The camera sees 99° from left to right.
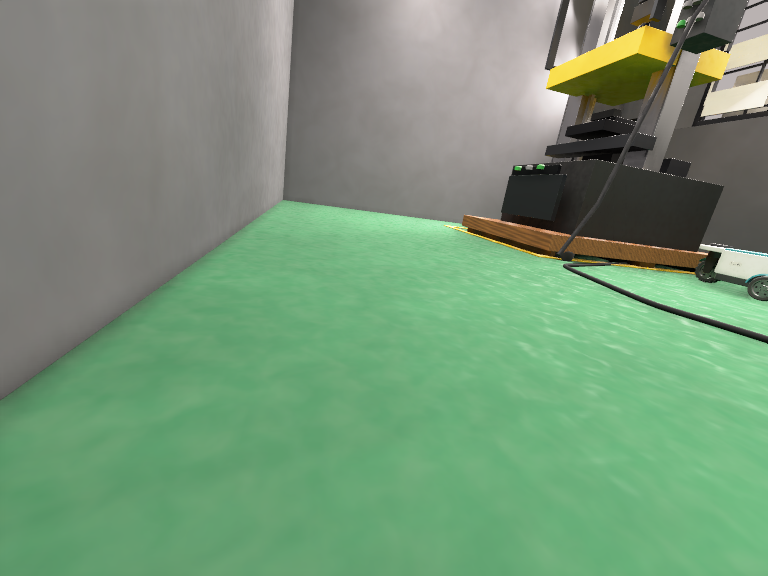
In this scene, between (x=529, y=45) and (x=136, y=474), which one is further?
(x=529, y=45)

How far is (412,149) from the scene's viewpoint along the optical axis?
3.835m

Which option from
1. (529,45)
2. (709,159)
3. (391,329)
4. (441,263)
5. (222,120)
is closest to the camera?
(391,329)

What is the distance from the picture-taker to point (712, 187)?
7.445ft

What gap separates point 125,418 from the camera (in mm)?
318

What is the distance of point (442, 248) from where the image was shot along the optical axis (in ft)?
5.820

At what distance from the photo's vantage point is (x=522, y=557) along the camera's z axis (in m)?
0.244

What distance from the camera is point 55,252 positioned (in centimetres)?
37.2

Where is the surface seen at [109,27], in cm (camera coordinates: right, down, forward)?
(-36.3, -34.5, 43.6)

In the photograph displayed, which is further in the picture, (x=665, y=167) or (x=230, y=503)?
(x=665, y=167)

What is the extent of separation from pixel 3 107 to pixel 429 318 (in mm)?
642

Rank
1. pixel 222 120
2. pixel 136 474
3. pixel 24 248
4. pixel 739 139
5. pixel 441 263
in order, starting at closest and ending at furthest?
pixel 136 474 → pixel 24 248 → pixel 222 120 → pixel 441 263 → pixel 739 139

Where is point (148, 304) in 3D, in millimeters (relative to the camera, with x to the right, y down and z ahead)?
(-408, 29, 572)

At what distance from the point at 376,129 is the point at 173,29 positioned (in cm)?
333.4

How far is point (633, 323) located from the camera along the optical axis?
0.896 m

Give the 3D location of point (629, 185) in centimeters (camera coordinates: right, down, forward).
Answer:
(158.2, -66.1, 212.5)

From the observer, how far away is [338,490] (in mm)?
276

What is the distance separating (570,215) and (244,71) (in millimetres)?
2024

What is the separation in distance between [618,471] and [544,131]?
15.311 feet

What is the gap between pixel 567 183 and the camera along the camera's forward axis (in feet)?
7.310

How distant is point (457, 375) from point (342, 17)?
13.250 feet

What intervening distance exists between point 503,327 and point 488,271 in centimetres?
64.5

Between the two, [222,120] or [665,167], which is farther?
[665,167]
